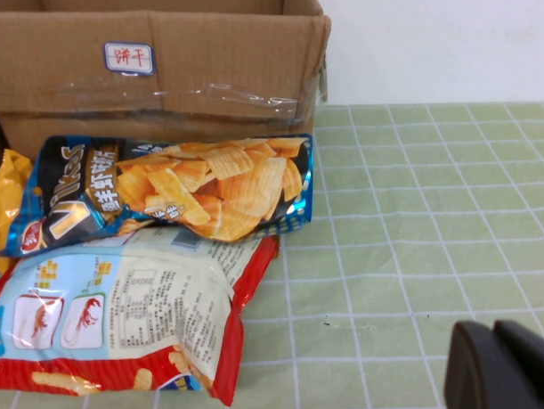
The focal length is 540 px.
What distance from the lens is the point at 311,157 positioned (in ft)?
1.395

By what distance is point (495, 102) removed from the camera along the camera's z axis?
0.702m

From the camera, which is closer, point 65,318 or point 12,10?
point 65,318

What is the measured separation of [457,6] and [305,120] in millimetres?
274

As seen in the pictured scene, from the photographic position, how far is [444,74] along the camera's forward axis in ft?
2.199

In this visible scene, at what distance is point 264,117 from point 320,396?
232 millimetres

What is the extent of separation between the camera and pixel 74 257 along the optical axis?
385 millimetres

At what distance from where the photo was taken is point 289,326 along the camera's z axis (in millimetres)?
423

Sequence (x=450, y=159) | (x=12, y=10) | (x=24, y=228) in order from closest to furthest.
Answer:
(x=24, y=228) < (x=12, y=10) < (x=450, y=159)

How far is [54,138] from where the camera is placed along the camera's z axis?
0.459 meters

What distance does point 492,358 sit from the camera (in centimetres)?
9.6

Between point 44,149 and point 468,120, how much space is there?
1.621 feet

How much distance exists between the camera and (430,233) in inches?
20.15

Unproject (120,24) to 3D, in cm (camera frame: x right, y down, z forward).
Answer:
(-11.4, -13.5, 41.3)

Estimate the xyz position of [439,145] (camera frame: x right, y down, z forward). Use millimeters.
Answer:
(195, -69, 633)

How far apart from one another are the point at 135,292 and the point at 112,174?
9.5 cm

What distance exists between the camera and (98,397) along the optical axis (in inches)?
14.69

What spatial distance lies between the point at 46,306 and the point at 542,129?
58.9cm

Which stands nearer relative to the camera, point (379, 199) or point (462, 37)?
point (379, 199)

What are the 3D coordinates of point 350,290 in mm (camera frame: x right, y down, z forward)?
(66, 72, 454)

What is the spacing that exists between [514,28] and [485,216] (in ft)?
0.819

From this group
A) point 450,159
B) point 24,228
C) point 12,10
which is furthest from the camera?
point 450,159

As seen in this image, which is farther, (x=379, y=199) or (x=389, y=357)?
(x=379, y=199)
